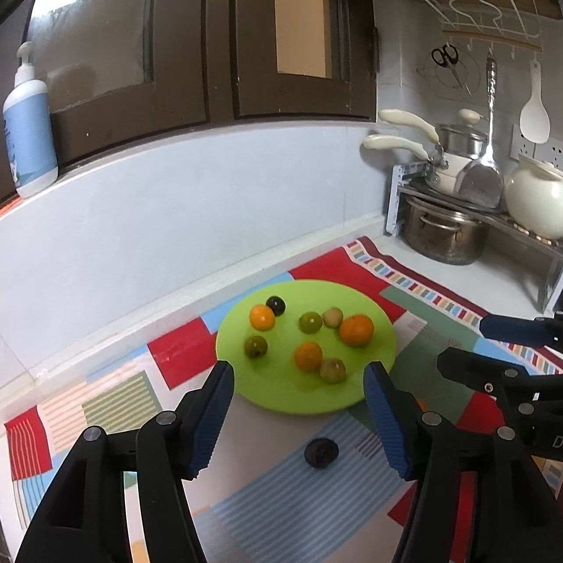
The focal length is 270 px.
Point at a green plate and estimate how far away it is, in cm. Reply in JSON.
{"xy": [271, 380], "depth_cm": 28.6}
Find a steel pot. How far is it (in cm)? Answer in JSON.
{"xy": [441, 234], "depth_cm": 45.7}
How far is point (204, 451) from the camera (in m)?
0.072
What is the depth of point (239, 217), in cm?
35.2
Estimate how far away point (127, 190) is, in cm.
23.4
